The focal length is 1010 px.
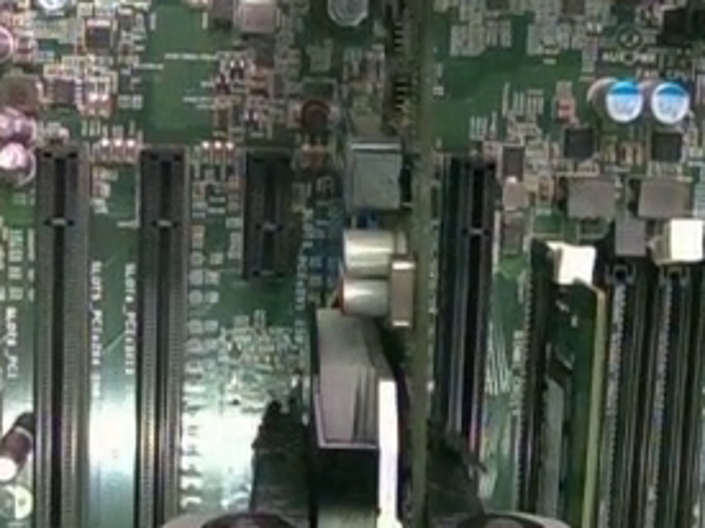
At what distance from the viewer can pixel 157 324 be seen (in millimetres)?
208

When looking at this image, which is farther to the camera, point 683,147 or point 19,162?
point 683,147

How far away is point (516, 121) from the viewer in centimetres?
20.8

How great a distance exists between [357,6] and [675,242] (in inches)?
3.03

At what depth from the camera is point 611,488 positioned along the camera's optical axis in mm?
225

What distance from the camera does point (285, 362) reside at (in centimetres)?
21.3

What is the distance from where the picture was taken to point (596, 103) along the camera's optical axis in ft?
0.68

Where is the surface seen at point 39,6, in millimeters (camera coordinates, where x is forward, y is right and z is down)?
(192, -62, -51)

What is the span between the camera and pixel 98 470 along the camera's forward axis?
0.21 meters

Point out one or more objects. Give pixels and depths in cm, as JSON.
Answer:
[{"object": "gpu", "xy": [357, 447], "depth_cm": 14.1}]

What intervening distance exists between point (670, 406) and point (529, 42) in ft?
0.27

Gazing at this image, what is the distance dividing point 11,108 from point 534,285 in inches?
4.36

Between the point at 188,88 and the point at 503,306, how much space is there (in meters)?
0.08

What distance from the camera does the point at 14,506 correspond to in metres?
0.21

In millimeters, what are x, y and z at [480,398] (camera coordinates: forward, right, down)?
(215, 26, 27)

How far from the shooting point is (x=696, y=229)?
198 mm
